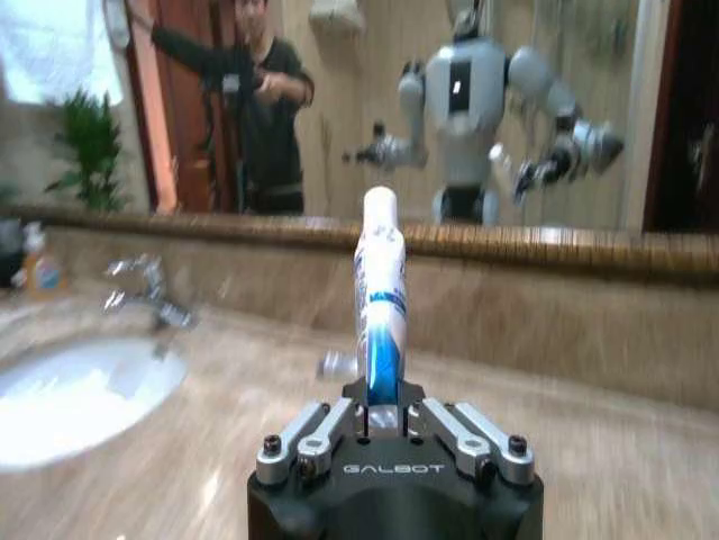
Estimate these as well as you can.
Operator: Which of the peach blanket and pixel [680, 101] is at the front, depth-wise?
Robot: I can't tell, because I don't see any peach blanket.
Operator: Of pixel [245, 465] and pixel [574, 486], which one is farther from the camera?
Robot: Of pixel [574, 486] and pixel [245, 465], the more distant from the viewpoint is pixel [245, 465].
Operator: What depth does the camera see the sink at? (in cm) A rough figure will do.
Robot: The camera is separated from the sink by 64 centimetres.
